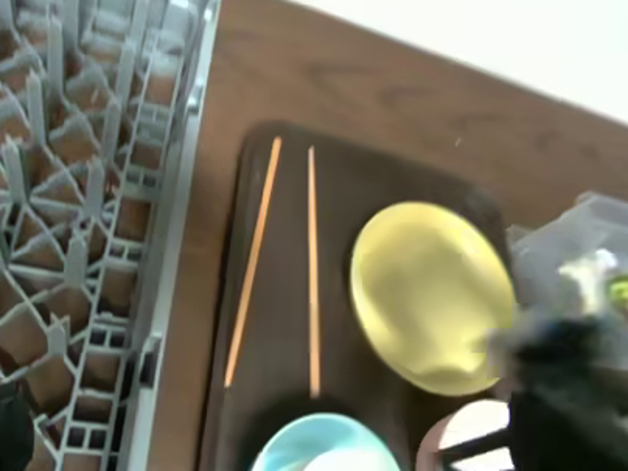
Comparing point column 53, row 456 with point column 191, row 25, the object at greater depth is point column 191, row 25.
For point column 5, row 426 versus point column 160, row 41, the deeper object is point column 160, row 41.
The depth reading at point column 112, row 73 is 44.5cm.
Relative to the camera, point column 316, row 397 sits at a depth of 41.7cm.
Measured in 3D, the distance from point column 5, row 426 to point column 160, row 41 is 46.8cm.
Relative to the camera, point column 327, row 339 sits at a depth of 44.2cm.
